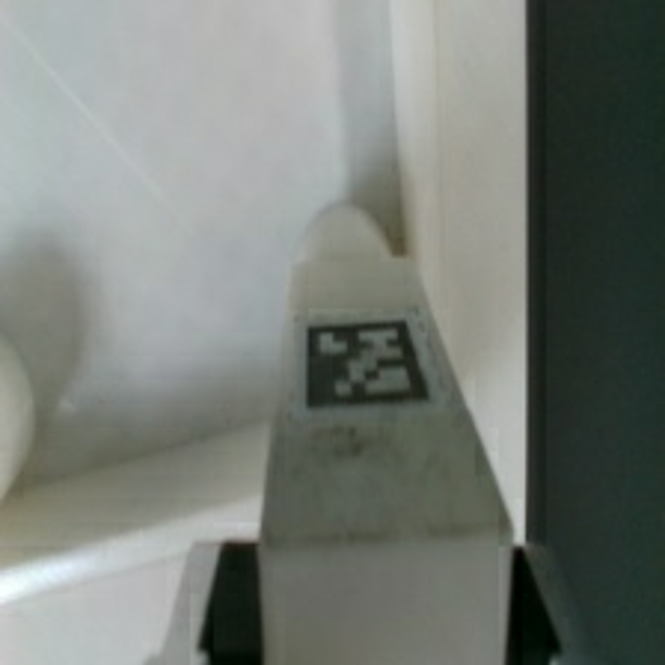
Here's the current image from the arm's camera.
- What distance is the spot at (46,197) from the camera at?
- 13.2 centimeters
- What distance is the spot at (227,333) from the camera at?
- 14.3 centimeters
- What distance is the spot at (509,96) from the camera at?
- 10.9 centimeters
- What distance is the spot at (485,316) from the camera at?
- 12.1 centimeters
- What distance is the spot at (547,37) from the camera at?
- 13.4 centimeters
